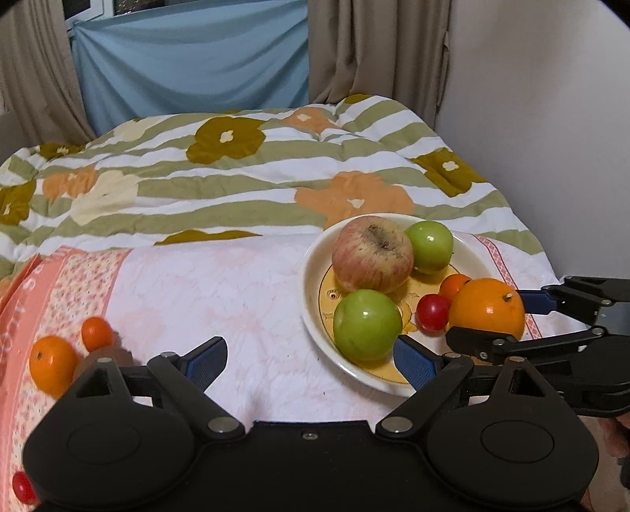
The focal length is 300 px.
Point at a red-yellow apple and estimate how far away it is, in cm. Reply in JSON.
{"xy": [371, 253], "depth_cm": 22.6}
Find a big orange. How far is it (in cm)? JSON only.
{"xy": [488, 308], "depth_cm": 16.9}
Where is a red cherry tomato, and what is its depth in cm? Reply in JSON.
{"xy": [433, 312], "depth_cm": 23.5}
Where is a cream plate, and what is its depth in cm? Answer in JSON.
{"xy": [315, 272], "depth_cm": 27.0}
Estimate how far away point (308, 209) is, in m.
0.643
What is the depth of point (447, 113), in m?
1.125
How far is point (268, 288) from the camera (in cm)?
28.2
